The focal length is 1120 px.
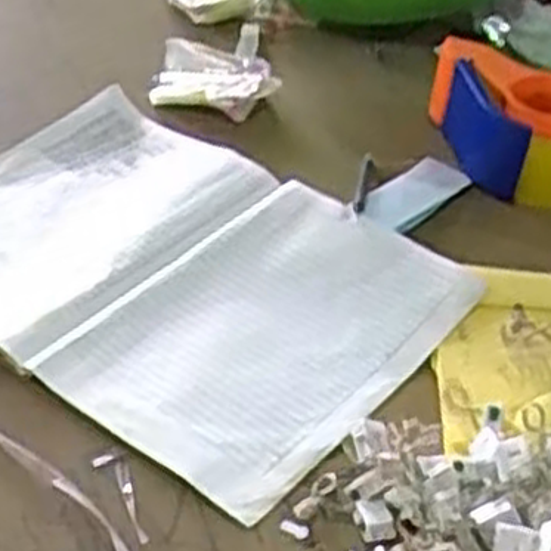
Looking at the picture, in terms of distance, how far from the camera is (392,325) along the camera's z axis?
816 mm

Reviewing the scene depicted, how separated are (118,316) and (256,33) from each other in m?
0.463

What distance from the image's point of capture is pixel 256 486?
27.53 inches

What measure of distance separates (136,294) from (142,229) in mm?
68

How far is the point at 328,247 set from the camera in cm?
87.7

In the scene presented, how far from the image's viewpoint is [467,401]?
2.530ft

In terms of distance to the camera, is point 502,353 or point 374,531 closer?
point 374,531

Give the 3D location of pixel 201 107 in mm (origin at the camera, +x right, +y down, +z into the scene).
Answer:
(-68, -154, 1040)

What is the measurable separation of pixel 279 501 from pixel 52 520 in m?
0.141

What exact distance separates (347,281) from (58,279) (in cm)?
21.7

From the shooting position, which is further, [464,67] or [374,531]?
[464,67]

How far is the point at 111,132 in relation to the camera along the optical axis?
0.991 metres

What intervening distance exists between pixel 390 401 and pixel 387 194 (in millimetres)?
227

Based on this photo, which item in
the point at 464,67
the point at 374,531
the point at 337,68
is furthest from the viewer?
the point at 337,68

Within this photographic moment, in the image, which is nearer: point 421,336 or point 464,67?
point 421,336

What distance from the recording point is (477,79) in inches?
38.95

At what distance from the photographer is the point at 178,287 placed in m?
0.841

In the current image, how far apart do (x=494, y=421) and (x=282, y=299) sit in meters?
0.192

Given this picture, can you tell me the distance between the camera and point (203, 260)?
2.838ft

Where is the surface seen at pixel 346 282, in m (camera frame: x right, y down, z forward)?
(0.053, 0.006, 0.843)

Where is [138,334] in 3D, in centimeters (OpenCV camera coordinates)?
(-9.9, 4.3, 80.3)

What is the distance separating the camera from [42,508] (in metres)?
0.676

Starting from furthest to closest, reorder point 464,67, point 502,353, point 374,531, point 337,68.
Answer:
point 337,68 → point 464,67 → point 502,353 → point 374,531
